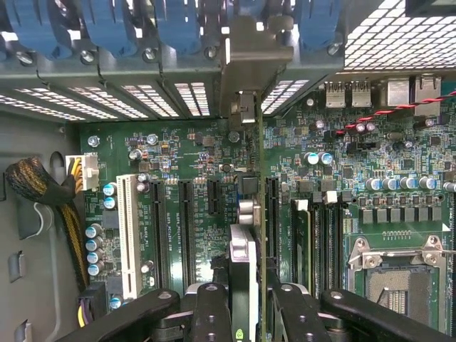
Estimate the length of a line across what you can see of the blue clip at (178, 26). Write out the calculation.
Real span: about 1.2 cm
Edges: (158, 29), (199, 24)
Span in the image = sqrt((199 - 158)^2 + (29 - 24)^2) = 41 px
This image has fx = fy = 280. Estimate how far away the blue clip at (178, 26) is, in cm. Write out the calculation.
Distance from the camera = focal length * real span / span in the image = 280 * 1.2 / 41 = 8.2 cm
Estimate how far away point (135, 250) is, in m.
0.196
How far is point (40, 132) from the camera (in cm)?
16.6
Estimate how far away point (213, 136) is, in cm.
20.2
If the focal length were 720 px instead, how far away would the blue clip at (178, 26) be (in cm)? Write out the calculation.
Distance from the camera = focal length * real span / span in the image = 720 * 1.2 / 41 = 21.1 cm
